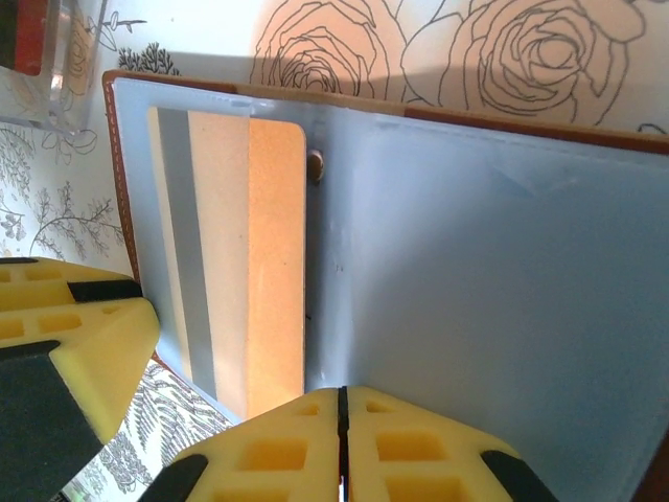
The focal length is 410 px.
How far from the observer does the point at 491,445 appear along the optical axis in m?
0.06

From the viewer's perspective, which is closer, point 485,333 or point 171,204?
point 485,333

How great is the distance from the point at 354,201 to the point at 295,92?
2.8cm

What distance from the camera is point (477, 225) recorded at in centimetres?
6.2

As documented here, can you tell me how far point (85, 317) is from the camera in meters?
0.12

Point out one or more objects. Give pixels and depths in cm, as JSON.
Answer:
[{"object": "gold card", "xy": [246, 263], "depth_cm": 9.4}]

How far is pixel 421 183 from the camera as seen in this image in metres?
0.07

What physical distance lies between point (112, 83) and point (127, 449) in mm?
187

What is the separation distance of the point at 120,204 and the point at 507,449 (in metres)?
0.14

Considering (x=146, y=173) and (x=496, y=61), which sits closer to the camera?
(x=496, y=61)

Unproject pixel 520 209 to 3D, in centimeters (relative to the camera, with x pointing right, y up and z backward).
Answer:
(2.6, 0.6, -5.8)

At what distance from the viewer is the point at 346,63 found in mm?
80

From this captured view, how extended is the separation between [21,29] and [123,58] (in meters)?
0.04

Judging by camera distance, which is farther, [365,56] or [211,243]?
[211,243]

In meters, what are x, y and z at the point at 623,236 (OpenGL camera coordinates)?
(0.036, 0.002, -0.052)

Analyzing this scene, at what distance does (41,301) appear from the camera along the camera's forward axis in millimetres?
127

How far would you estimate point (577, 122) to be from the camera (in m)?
0.06

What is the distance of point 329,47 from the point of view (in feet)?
0.27
